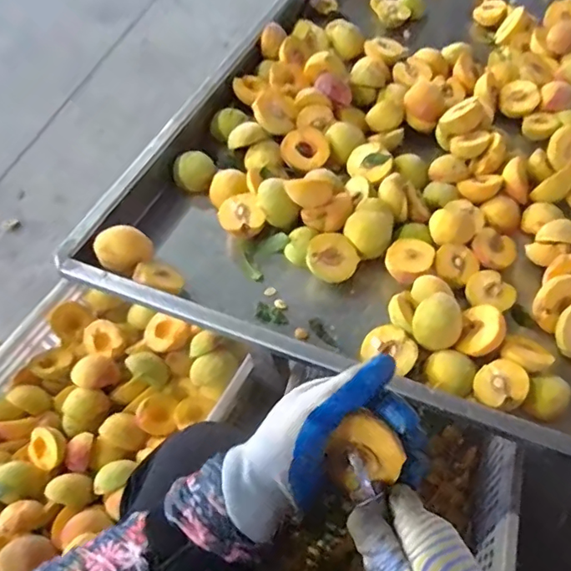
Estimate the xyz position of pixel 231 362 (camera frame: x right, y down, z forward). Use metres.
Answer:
(-0.079, 0.126, 0.838)

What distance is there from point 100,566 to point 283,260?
473mm

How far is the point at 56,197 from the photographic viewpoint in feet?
4.881

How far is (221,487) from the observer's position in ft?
1.128

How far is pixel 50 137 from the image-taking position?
1710 mm

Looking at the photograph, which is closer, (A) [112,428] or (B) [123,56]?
(A) [112,428]

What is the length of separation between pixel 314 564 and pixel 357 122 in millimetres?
711

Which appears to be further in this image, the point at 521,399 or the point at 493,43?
the point at 493,43

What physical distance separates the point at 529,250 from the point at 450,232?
12.7 cm

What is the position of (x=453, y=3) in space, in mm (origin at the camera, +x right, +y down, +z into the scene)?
(386, -616, 1231)

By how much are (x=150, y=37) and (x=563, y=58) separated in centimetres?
150.4

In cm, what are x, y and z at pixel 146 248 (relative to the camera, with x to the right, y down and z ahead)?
(-17.3, -4.1, 73.8)

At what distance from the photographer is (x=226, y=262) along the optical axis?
0.774 metres

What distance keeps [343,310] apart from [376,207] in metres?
0.149

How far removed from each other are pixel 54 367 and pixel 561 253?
2.591ft

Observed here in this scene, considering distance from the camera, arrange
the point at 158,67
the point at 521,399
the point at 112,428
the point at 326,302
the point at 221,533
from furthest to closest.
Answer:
the point at 158,67
the point at 112,428
the point at 326,302
the point at 521,399
the point at 221,533

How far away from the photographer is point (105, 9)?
6.942 ft

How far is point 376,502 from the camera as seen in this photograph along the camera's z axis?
34.1 centimetres

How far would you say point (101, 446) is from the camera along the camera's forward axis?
79.1cm

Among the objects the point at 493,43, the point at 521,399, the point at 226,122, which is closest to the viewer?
the point at 521,399

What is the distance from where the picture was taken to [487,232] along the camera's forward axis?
0.710 meters

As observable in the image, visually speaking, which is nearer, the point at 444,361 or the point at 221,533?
the point at 221,533

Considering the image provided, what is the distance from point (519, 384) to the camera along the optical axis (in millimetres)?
559
